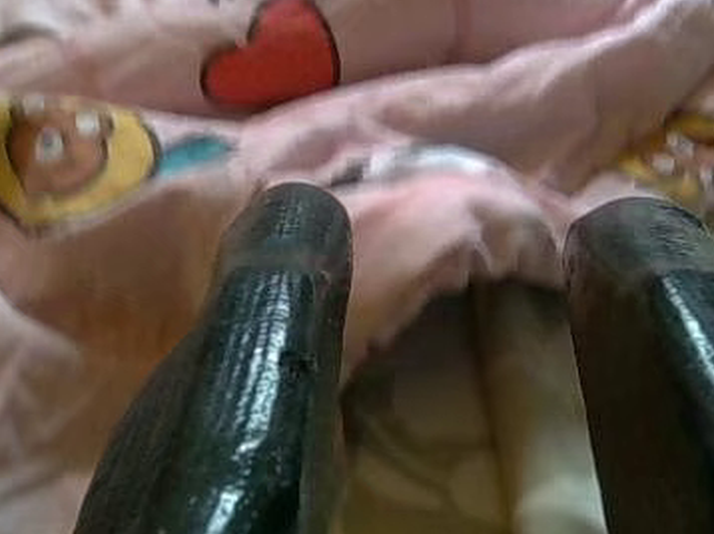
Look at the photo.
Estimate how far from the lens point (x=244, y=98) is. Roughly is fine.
38 cm
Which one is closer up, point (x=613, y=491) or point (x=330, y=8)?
Point (x=613, y=491)
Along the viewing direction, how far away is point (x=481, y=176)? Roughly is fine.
29 cm
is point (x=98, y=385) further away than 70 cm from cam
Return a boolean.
False
